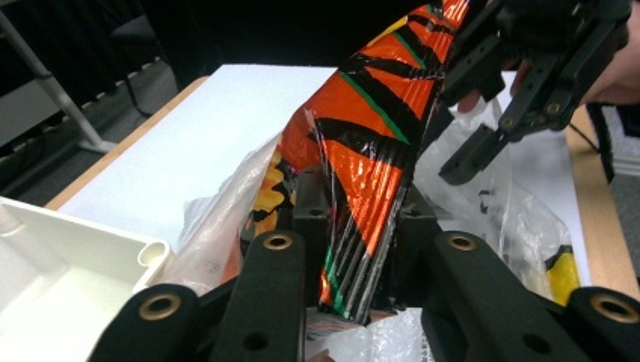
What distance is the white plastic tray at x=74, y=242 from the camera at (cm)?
around 25 cm

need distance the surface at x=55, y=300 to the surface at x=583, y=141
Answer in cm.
around 53 cm

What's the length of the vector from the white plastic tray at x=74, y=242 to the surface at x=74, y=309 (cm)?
around 6 cm

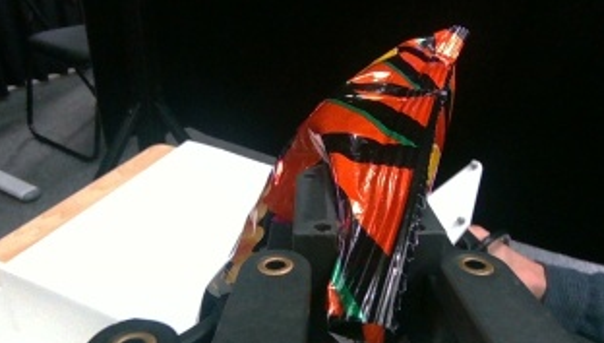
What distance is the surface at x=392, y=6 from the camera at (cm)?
around 120 cm

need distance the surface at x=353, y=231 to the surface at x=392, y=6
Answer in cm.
around 124 cm

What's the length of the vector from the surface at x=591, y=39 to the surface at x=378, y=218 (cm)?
around 124 cm

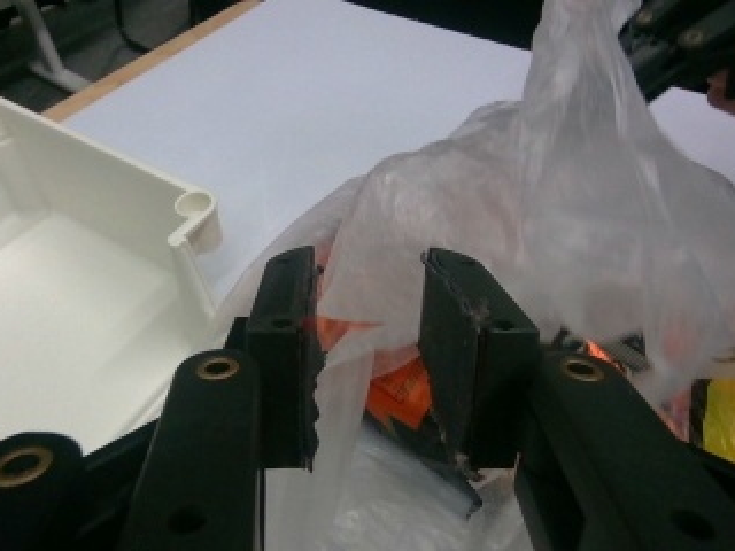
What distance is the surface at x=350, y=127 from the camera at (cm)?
around 41 cm

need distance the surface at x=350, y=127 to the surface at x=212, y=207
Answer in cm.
around 21 cm

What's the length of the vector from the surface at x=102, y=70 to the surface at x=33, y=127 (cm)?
around 167 cm

